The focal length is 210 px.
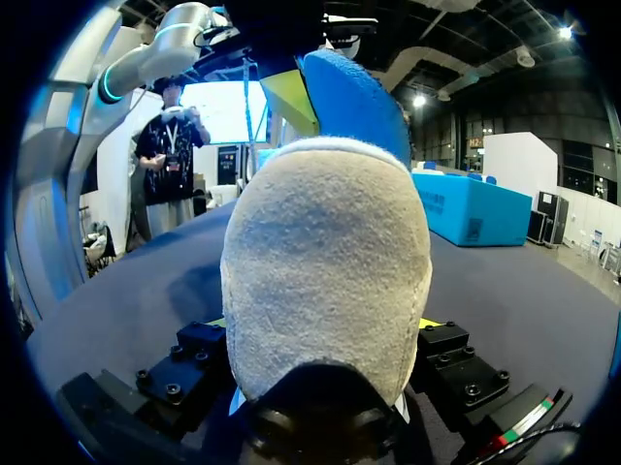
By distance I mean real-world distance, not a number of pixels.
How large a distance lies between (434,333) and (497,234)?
1.477 ft

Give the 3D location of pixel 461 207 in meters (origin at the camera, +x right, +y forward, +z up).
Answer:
(0.277, 0.341, 0.061)

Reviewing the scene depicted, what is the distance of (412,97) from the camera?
4936 millimetres

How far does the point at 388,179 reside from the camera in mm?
56

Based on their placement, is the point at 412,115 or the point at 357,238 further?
the point at 412,115

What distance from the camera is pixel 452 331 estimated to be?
71mm

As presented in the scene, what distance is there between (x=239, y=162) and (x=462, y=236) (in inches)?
193.14

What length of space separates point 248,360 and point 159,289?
0.683 ft

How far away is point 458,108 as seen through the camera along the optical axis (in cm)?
453.7

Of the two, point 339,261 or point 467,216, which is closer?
point 339,261

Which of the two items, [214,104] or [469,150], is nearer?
[214,104]

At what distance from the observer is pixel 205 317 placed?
0.15 m

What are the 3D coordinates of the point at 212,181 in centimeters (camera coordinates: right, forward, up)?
(-267.4, 423.3, 135.6)

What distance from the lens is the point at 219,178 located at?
4.36 meters

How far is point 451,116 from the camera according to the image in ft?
15.60

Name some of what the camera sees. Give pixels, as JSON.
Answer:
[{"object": "blue insole", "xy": [351, 89]}]

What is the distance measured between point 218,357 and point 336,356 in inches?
1.94

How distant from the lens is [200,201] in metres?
3.07
